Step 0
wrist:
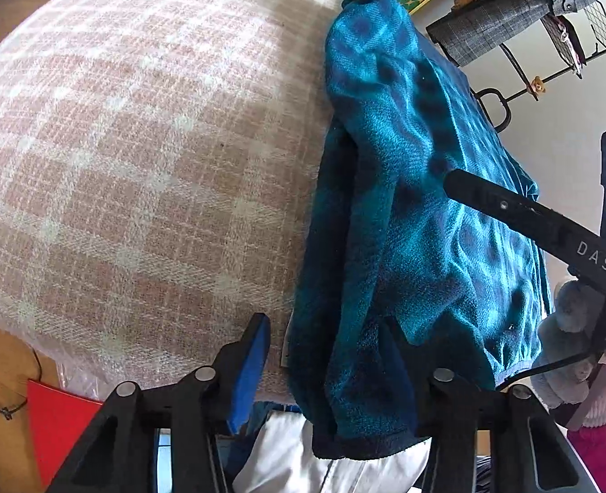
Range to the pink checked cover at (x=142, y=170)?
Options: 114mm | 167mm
114mm
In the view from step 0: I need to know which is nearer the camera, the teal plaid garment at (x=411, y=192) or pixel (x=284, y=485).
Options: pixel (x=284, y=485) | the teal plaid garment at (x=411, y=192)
the teal plaid garment at (x=411, y=192)
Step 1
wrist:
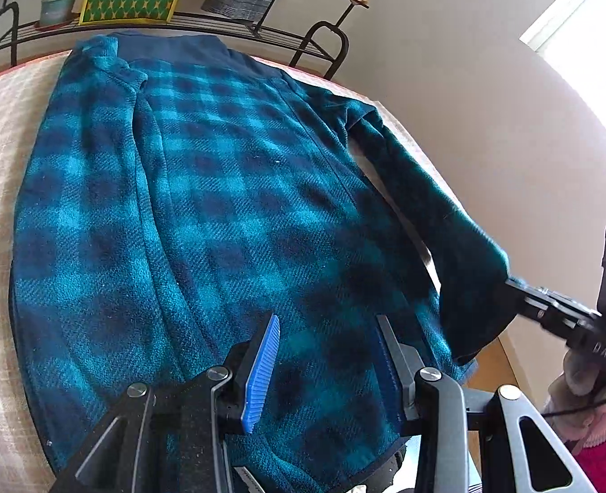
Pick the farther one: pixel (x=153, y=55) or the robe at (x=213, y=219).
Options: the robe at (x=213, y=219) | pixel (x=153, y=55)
pixel (x=153, y=55)
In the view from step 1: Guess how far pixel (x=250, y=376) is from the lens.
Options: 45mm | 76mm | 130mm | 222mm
76mm
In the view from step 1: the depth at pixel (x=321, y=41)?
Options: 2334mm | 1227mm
1227mm
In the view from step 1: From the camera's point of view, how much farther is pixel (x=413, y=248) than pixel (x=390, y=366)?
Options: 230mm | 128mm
230mm
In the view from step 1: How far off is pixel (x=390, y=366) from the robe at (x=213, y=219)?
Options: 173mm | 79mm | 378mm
173mm
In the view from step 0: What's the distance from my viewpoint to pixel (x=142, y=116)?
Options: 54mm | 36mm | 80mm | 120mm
120mm
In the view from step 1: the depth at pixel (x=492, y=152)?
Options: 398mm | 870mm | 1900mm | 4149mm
870mm
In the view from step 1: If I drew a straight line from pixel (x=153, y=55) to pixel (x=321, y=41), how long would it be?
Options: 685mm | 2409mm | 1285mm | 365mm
1285mm
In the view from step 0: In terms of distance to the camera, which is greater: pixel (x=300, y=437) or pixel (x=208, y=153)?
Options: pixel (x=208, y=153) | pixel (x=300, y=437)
pixel (x=300, y=437)
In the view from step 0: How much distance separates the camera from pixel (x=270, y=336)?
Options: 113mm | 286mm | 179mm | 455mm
113mm
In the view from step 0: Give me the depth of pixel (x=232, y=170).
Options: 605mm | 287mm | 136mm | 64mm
136mm
